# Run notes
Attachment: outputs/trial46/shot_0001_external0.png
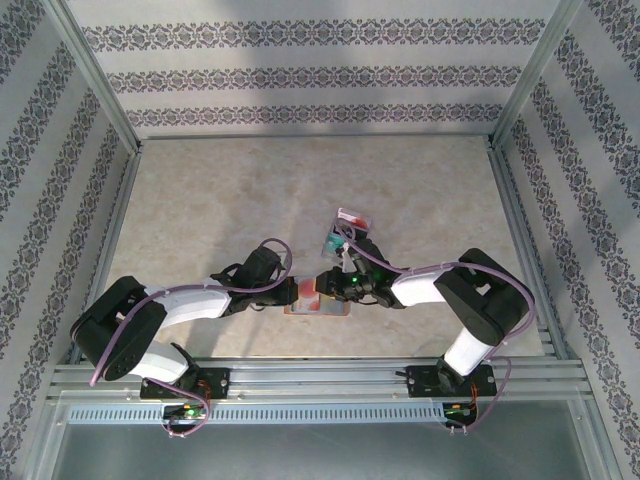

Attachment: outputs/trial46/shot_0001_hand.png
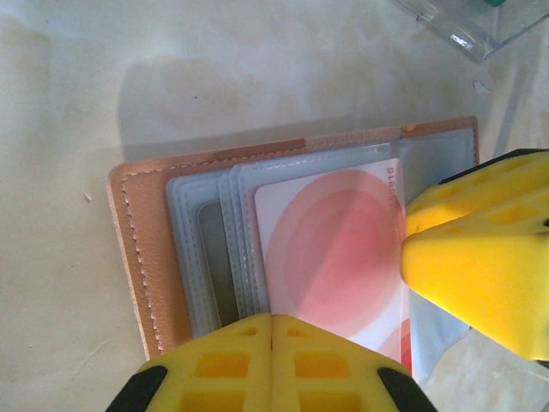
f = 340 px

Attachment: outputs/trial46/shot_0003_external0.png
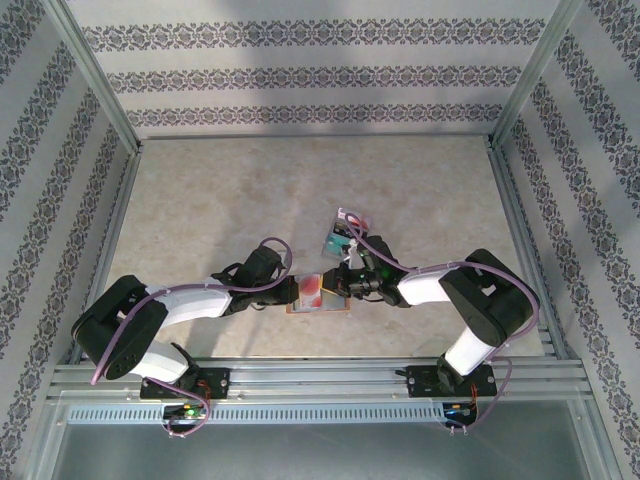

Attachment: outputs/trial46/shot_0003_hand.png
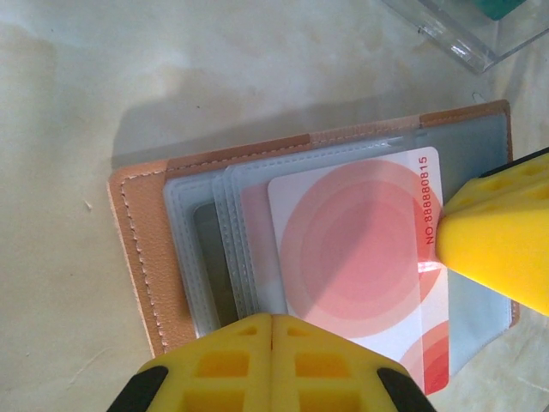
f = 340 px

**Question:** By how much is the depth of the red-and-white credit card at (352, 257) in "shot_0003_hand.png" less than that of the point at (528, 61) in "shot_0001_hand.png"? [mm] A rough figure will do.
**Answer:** 100 mm

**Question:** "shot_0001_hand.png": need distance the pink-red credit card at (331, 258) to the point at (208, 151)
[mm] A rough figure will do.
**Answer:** 48 mm

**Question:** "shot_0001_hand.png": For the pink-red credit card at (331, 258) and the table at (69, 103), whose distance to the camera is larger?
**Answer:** The pink-red credit card

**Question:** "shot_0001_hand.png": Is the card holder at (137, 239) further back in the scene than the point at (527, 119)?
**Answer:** No

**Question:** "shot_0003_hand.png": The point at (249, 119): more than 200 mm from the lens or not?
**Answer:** No

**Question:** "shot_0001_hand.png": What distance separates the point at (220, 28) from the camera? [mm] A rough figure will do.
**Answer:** 98 mm

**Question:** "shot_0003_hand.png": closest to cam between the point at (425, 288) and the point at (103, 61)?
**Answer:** The point at (103, 61)

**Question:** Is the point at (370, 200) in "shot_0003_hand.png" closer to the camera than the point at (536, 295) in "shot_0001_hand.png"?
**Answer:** No

